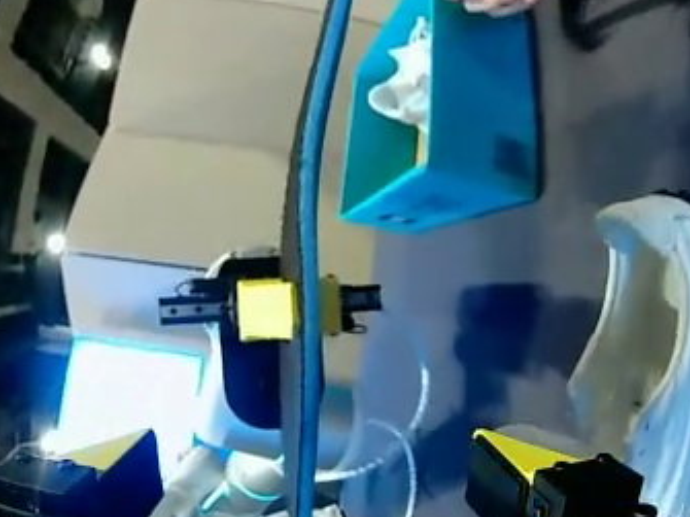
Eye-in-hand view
* **point (437, 246) camera range (centimeters):** 68.3
* **depth to point (349, 499) (centimeters):** 91.5
* **point (437, 246) / point (419, 287) distance (centimeters):** 8.8
* **distance from point (342, 120) to point (487, 1) (centimeters):** 185.7
* **measured depth of point (487, 1) (centimeters):** 36.5
* **point (653, 412) camera range (centimeters):** 16.2
* **farther from viewpoint point (342, 120) vs point (386, 458):** point (342, 120)
